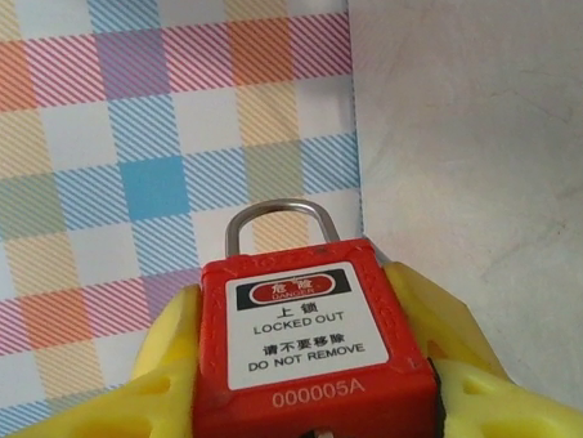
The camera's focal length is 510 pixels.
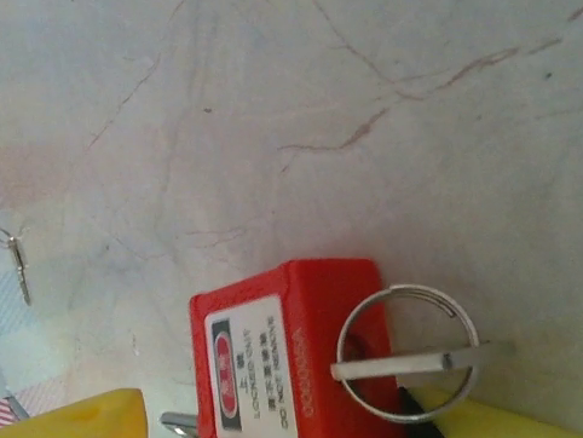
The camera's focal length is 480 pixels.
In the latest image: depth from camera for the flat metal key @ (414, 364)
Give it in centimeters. 7.0cm, roughly.
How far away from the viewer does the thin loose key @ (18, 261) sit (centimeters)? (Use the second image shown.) It's 33.4cm away.
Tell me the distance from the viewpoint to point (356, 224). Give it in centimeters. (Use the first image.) Around 81.0cm.
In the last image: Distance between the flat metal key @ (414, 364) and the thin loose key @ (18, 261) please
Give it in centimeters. 34.2cm or so.
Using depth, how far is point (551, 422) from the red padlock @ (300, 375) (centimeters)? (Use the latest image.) Close to 4.0cm.
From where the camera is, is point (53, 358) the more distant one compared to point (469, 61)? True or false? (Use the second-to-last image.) true
